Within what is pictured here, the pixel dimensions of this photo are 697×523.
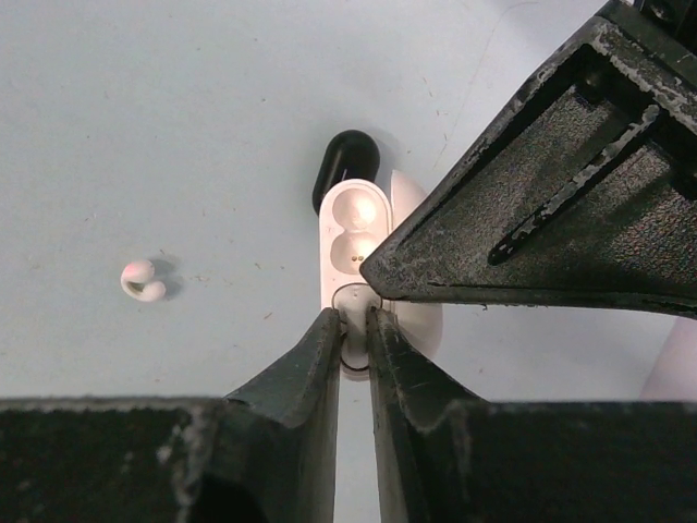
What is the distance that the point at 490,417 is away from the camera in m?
0.034

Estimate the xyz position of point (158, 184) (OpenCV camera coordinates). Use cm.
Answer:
(-11.8, -4.8, 29.1)

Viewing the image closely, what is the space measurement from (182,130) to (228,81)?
4.2cm

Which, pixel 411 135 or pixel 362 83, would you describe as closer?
pixel 362 83

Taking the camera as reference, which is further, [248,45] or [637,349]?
[637,349]

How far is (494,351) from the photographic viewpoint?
43.5cm

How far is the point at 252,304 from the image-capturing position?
1.087ft

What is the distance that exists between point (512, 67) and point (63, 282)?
0.365 metres

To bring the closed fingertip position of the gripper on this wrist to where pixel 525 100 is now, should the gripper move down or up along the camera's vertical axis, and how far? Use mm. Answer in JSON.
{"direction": "up", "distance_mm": 54}

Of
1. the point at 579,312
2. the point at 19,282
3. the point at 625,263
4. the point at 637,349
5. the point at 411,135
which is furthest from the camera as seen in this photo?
the point at 637,349

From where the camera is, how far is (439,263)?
4.90 inches

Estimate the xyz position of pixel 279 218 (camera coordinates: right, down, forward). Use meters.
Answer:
(-0.048, -0.030, 0.327)

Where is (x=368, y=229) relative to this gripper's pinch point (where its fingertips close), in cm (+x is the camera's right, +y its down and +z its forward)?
(0.5, -2.8, 0.5)

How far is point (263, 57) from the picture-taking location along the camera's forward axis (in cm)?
30.2

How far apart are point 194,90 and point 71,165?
0.084 metres

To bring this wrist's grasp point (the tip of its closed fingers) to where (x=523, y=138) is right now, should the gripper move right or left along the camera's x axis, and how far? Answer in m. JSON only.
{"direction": "right", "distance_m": 0.041}

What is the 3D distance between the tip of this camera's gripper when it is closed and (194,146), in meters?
0.198

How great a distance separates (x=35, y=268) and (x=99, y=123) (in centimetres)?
9.2

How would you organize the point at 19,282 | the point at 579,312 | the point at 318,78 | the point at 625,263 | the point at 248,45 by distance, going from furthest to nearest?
the point at 579,312 > the point at 318,78 > the point at 248,45 > the point at 19,282 > the point at 625,263

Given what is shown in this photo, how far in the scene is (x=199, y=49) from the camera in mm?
286

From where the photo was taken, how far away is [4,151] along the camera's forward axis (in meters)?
0.257

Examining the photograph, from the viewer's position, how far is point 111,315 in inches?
11.63

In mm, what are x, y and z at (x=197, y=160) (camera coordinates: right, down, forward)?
(-96, -64, 298)

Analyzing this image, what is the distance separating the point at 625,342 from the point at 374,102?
0.397 metres

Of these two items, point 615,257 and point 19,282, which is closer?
point 615,257

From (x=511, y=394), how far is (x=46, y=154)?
42.7cm

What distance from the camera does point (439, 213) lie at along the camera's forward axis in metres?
0.124
